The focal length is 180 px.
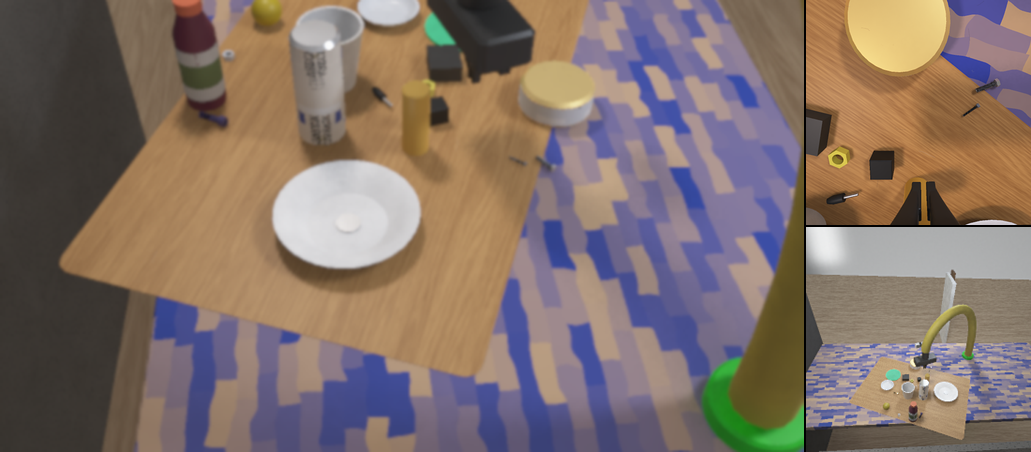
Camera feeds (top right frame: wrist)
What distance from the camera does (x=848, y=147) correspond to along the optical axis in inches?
8.30

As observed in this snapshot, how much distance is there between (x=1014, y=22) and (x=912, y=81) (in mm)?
116

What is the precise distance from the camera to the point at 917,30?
147 millimetres

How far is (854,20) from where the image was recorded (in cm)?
14.4

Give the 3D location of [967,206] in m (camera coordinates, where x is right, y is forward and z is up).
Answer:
(0.063, 0.237, -0.122)

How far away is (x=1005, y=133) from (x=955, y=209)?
11.6 cm

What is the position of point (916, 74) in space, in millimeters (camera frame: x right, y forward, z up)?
(-3, 191, 39)

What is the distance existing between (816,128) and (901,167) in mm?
101

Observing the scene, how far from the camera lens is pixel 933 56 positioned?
0.502ft

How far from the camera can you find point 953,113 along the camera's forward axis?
0.665 ft

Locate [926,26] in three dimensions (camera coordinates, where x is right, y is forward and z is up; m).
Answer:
(0.006, 0.146, 0.069)

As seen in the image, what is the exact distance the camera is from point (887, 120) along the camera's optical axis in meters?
0.203

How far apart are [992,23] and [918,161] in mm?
166

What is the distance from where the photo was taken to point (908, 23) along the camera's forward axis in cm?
14.6

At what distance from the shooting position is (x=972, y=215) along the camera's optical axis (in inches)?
9.47

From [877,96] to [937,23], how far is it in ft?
0.306

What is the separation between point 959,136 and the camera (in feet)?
0.690
